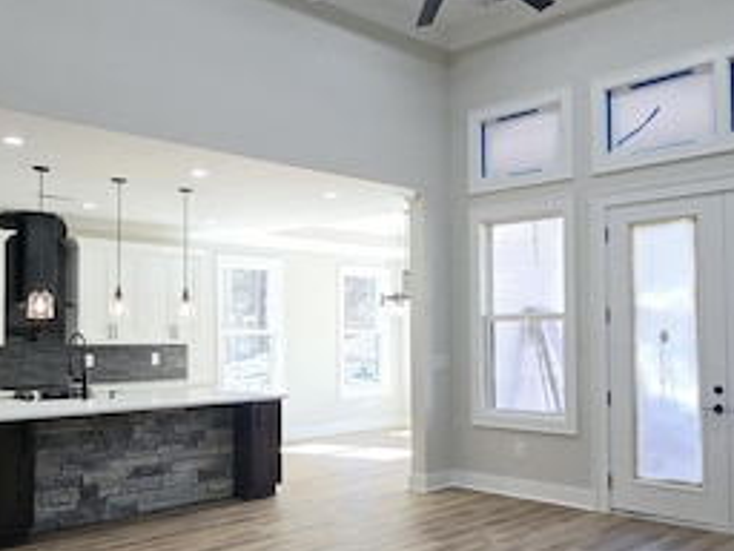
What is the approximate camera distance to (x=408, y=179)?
6.72 meters

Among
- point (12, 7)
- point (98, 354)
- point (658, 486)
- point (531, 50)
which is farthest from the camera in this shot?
point (98, 354)

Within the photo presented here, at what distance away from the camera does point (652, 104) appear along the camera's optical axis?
5.80m

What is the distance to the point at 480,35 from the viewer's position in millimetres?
6737

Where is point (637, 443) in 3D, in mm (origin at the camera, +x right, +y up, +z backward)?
(2077, -1293, -5633)

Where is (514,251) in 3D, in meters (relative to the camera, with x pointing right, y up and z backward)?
(1.32, 0.20, -6.65)

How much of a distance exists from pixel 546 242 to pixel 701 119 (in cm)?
154

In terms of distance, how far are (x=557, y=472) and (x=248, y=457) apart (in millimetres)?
2595

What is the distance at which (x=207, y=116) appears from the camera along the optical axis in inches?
207

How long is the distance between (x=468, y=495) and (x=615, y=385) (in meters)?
1.60

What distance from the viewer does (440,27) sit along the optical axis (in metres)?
6.71

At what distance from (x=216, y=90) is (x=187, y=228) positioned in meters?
3.85

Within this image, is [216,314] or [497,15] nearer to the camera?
[497,15]

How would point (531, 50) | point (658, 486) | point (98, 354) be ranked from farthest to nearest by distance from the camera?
point (98, 354) > point (531, 50) > point (658, 486)

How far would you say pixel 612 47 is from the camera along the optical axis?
236 inches

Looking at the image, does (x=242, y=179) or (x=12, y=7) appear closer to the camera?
(x=12, y=7)

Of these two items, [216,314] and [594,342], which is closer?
[594,342]

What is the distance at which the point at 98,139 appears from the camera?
4.93 meters

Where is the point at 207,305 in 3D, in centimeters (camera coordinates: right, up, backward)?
(-206, -42, -981)

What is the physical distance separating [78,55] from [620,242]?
404 centimetres

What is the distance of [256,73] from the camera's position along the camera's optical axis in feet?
18.3

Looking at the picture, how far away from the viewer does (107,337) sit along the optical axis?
870 cm

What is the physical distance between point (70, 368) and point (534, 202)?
5437 mm
